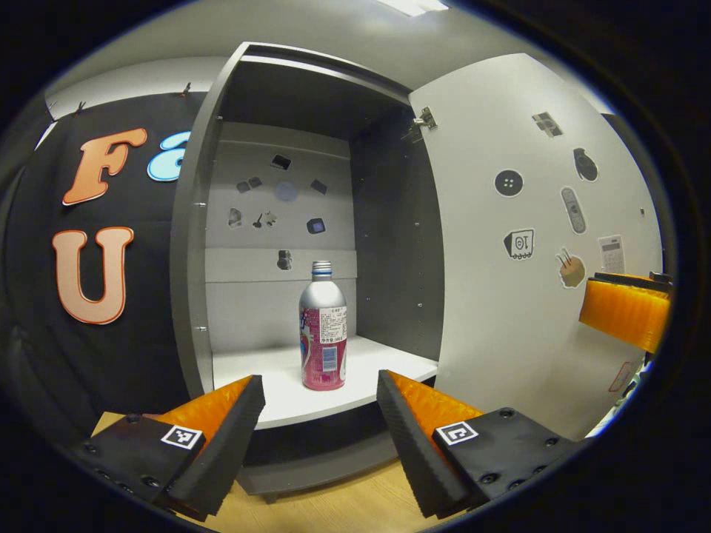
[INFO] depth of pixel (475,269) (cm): 31.3
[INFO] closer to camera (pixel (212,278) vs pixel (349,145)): pixel (212,278)
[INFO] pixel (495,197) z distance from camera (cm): 27.6
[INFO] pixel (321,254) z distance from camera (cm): 53.6
